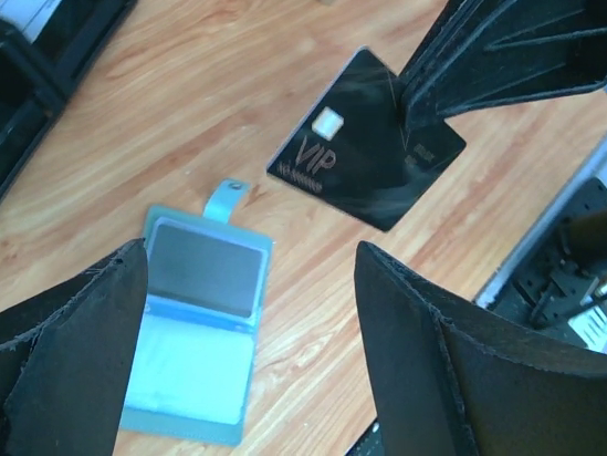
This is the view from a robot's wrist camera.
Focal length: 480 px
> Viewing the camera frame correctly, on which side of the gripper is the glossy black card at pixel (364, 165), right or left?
right
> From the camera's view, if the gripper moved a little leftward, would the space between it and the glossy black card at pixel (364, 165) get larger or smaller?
larger
